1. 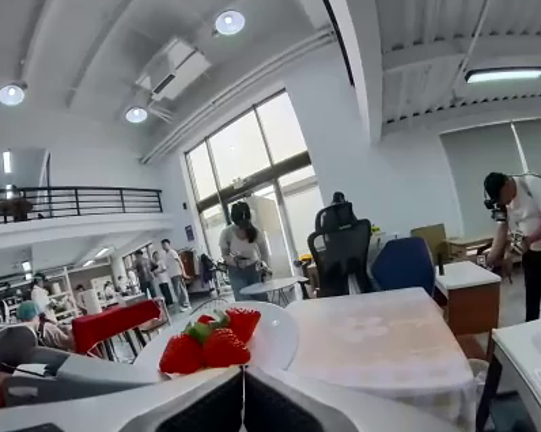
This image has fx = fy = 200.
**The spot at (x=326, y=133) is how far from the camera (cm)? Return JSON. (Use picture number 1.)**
{"estimate_cm": 412}

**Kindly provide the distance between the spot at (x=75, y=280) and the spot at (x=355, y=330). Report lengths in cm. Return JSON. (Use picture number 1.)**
{"estimate_cm": 766}

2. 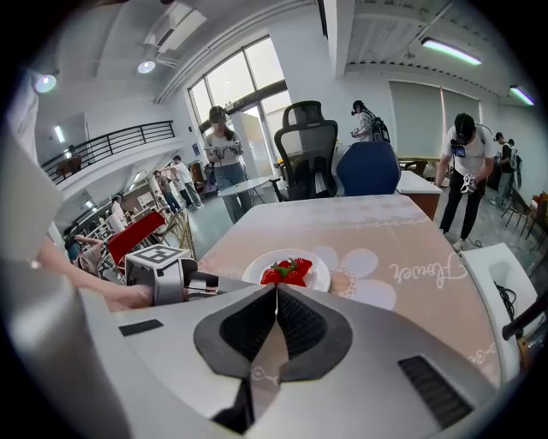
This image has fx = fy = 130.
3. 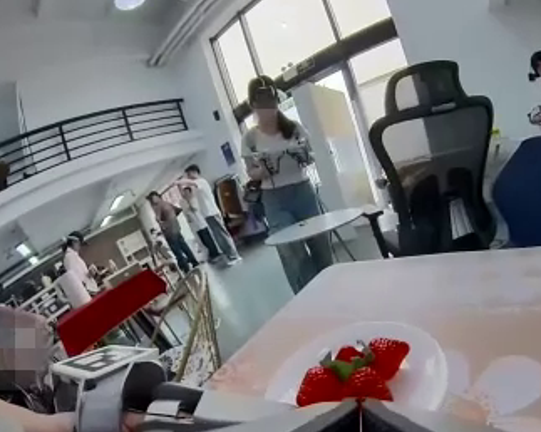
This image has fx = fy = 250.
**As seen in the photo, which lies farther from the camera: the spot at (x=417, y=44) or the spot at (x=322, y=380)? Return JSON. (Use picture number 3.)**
{"estimate": "spot at (x=417, y=44)"}

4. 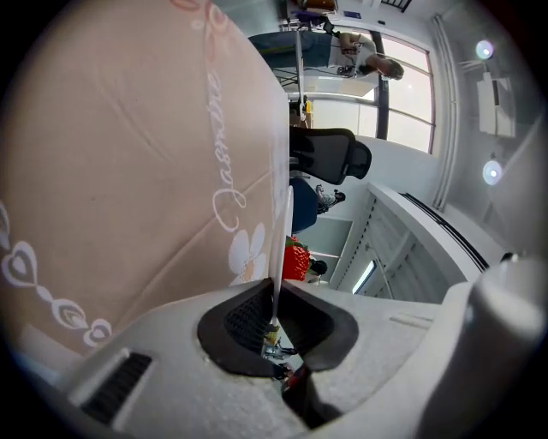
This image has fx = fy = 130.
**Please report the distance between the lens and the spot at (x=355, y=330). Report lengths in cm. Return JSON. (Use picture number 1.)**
{"estimate_cm": 56}

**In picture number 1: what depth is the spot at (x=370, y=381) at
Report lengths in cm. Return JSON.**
{"estimate_cm": 31}

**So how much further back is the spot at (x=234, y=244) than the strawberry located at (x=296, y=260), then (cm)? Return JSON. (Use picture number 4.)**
{"estimate_cm": 4}

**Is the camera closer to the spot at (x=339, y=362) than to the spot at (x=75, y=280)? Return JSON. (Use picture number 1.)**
{"estimate": true}

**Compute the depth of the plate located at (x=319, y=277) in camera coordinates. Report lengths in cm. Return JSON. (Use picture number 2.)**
{"estimate_cm": 21}

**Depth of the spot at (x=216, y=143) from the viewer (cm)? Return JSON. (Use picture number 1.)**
{"estimate_cm": 571}

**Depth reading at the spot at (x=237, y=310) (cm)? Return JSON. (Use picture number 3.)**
{"estimate_cm": 257}

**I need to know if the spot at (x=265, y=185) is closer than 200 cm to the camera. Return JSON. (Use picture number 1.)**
{"estimate": false}

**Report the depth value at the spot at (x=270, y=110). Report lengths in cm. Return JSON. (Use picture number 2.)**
{"estimate_cm": 312}

